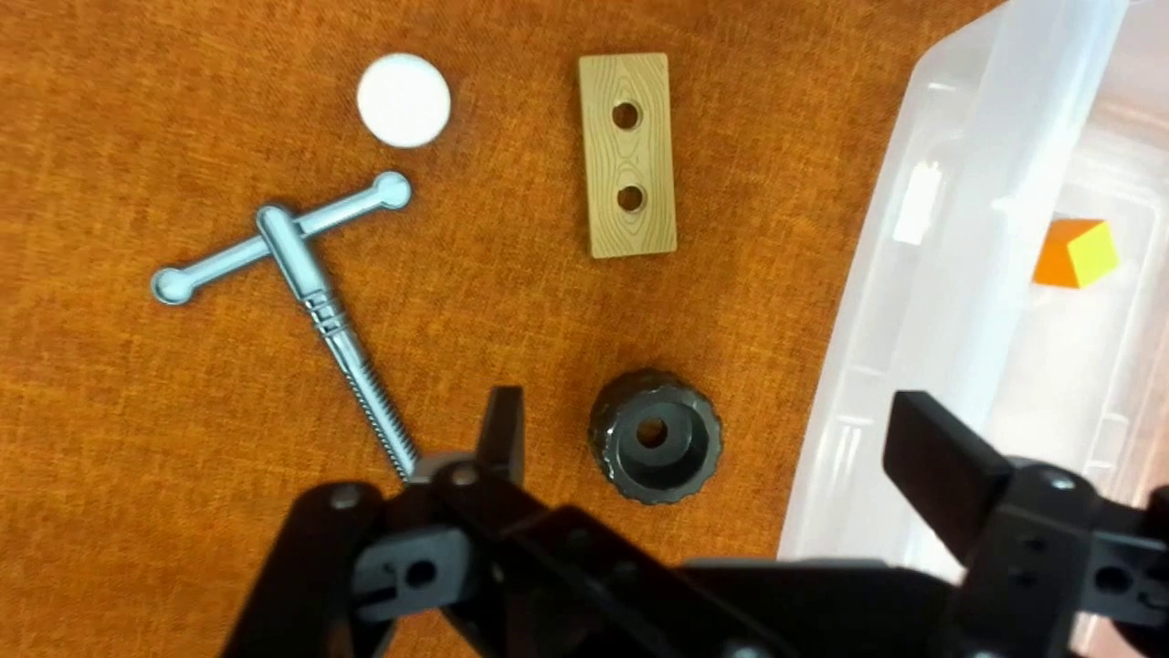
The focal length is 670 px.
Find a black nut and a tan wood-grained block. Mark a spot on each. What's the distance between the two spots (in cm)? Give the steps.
Black nut: pixel (679, 437), depth ~ 31.4 cm
Tan wood-grained block: pixel (628, 155), depth ~ 28.8 cm
Gap in the image plane ~ 12.8 cm
Depth gap = 31.4 - 28.8 = 2.6 cm
Straight-line distance = sqrt(gap in the image plane**2 + depth gap**2) = sqrt(12.8**2 + 2.6**2) = 13.1 cm
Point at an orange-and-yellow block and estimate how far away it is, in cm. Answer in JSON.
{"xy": [1078, 254], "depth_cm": 31.1}
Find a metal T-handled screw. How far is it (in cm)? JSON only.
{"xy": [333, 320], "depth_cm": 27.3}
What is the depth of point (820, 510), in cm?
35.2
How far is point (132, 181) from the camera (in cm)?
26.8
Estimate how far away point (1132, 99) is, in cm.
30.0
